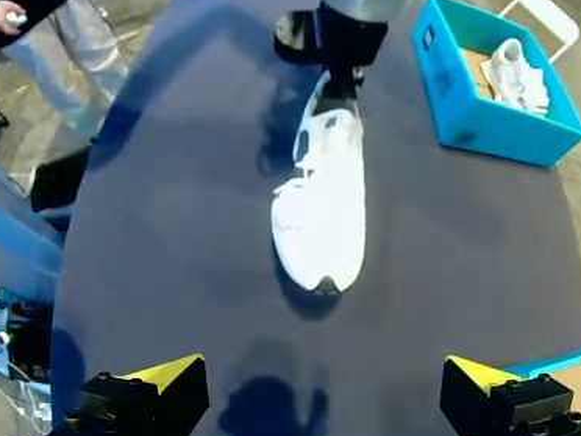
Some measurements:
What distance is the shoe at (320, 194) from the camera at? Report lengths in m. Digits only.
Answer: 0.36
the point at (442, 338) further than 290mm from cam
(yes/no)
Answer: yes
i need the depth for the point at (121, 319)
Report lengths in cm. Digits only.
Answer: 41
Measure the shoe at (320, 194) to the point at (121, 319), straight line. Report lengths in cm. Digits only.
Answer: 33
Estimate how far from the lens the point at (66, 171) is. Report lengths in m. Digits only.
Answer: 0.98
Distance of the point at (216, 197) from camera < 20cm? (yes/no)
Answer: no
